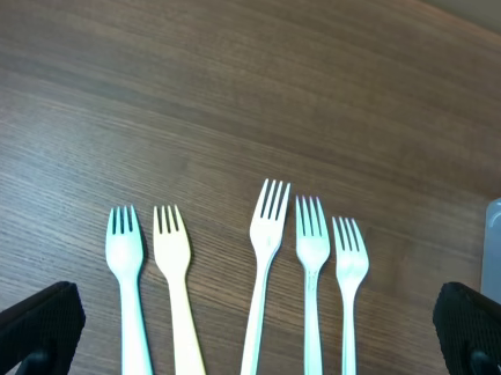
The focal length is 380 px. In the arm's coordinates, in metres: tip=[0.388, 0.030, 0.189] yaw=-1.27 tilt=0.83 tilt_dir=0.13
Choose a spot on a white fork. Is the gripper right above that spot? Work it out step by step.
White fork: at (270, 212)
Going straight down, the gripper lands at: (209, 304)
Error right in the image ≈ 0.046 m
Error up in the image ≈ 0.073 m
Image right, in the arm's axes = (cos(yaw), sin(yaw)) = (cos(-1.27), sin(-1.27)) = (0.296, -0.955)
Image up, in the arm's axes = (-sin(yaw), cos(yaw)) = (0.955, 0.296)
Move = error right * image right + error up * image up = 0.046 * (0.296, -0.955) + 0.073 * (0.955, 0.296) = (0.083, -0.022) m
New position = tip + move = (0.388, 0.030) + (0.083, -0.022) = (0.471, 0.008) m
Distance to move = sqrt(0.083^2 + (-0.022)^2) = 0.086 m
Lined up (within 0.02 m)? 0.086 >= 0.02, so no
